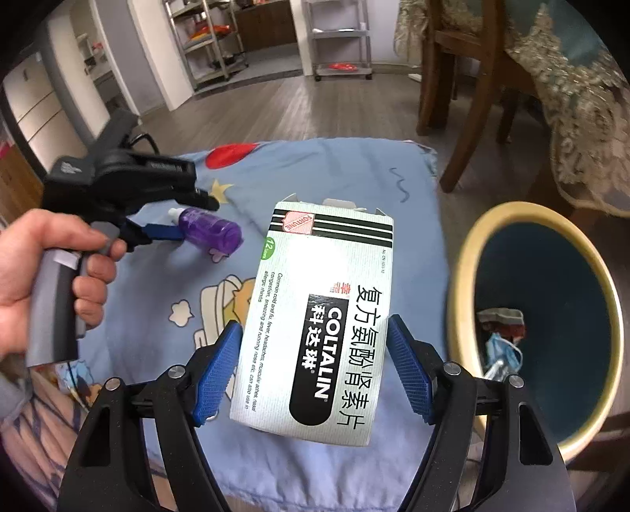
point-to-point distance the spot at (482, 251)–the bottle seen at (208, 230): 25.8cm.
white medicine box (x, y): (319, 315)
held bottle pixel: Not in this picture.
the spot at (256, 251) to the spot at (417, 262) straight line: 15.2cm.
